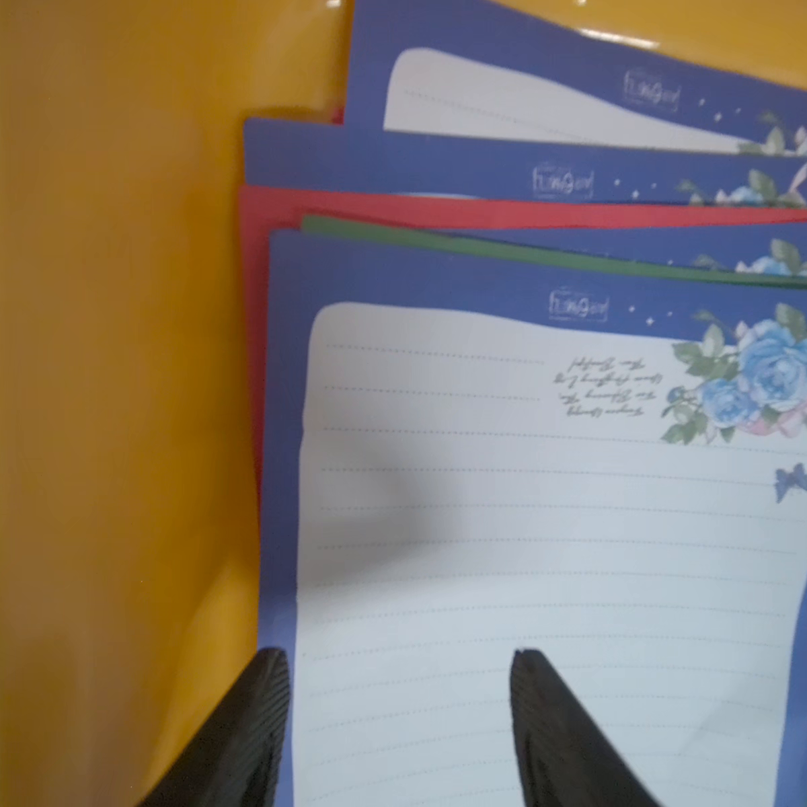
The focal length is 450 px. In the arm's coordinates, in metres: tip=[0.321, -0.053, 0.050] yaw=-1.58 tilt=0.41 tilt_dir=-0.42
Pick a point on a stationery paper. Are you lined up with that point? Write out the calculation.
Stationery paper: at (295, 155)
Spot straight below the gripper: (373, 590)
Offset right in the picture ≈ -0.019 m
Offset up in the picture ≈ 0.105 m
Picture right, in the arm's axes = (cos(yaw), sin(yaw)) = (cos(-1.58), sin(-1.58)) = (-0.009, -1.000)
Picture up, in the arm's axes = (-sin(yaw), cos(yaw)) = (1.000, -0.009)
Move = offset right * picture right + offset up * picture up = -0.019 * (-0.009, -1.000) + 0.105 * (1.000, -0.009) = (0.105, 0.018) m
New position = tip + move = (0.321, -0.053) + (0.105, 0.018) = (0.426, -0.035) m
Length of the move = sqrt(0.105^2 + 0.018^2) = 0.107 m
Lined up (within 0.02 m)? 0.107 >= 0.02, so no
